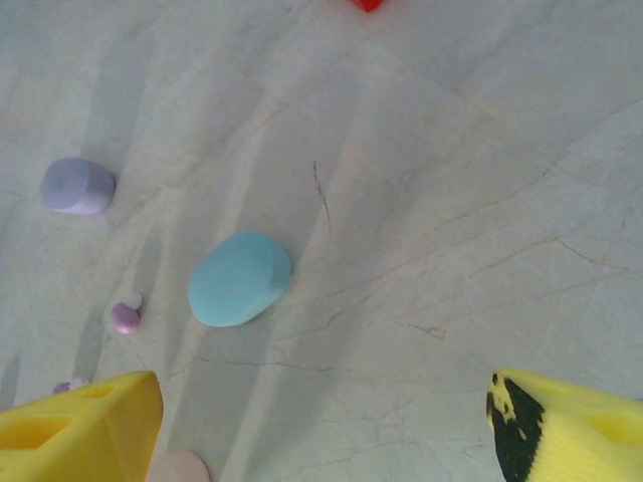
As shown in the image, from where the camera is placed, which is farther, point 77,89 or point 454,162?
point 77,89

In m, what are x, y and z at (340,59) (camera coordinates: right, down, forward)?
(0.014, -0.107, 0.230)

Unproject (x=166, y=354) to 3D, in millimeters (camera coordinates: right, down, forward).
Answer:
(-96, 72, 252)

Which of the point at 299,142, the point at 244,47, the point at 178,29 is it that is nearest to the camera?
the point at 299,142

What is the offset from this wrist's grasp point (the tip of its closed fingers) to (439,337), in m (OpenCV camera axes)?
(0.055, 0.009, 0.088)

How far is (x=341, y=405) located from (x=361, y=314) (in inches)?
1.81

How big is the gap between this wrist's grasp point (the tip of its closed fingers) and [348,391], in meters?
0.11

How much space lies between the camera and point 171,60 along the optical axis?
0.30 m

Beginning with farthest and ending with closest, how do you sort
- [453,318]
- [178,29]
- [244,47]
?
1. [178,29]
2. [244,47]
3. [453,318]

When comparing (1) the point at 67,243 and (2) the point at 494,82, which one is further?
(1) the point at 67,243

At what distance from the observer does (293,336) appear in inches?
8.42

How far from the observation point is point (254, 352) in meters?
0.22

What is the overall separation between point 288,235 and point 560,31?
164 mm

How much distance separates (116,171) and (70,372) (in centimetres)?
15.5

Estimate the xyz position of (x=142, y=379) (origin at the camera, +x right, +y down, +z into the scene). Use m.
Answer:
(-0.038, 0.030, 0.085)

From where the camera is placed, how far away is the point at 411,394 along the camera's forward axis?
18.2 centimetres

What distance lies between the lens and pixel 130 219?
0.946ft

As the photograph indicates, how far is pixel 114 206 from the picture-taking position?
0.981 ft

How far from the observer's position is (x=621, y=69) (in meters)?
0.17

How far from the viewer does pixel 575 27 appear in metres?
0.18

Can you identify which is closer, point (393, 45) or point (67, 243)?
point (393, 45)

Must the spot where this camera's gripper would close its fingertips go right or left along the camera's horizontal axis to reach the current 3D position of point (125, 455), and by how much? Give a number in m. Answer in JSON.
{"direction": "left", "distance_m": 0.040}

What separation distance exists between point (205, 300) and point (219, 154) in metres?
0.10

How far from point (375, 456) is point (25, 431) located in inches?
6.10

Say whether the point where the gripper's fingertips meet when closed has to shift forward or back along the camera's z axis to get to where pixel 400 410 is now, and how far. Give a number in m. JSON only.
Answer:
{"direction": "forward", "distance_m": 0.091}

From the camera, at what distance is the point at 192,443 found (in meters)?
0.23

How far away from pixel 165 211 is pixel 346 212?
13.6 centimetres
